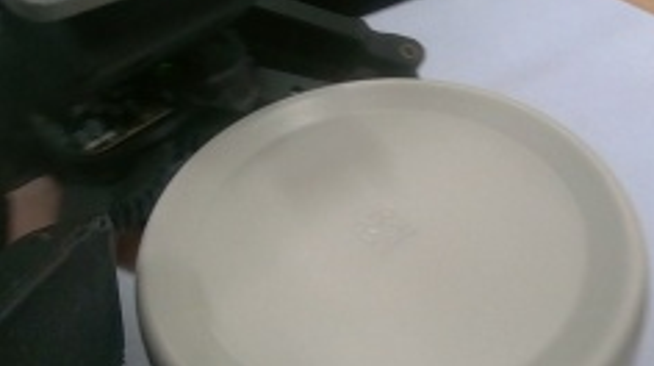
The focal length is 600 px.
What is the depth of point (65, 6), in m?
0.083
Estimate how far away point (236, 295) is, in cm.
7.9
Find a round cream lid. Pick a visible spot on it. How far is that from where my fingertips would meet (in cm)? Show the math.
Where the fingertips would meet: at (406, 234), depth ≈ 11.2 cm
Round cream lid: at (392, 248), depth ≈ 8.3 cm
Ahead = object depth - fingertip depth = 8.3 - 11.2 = -2.9 cm
Right of the fingertips ≈ -0.4 cm
Down from the fingertips ≈ 0.0 cm
Distance = √(ahead² + right² + down²) = √((-2.9)² + (-0.4)² + 0.0²) = 2.9 cm
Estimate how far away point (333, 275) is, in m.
0.080
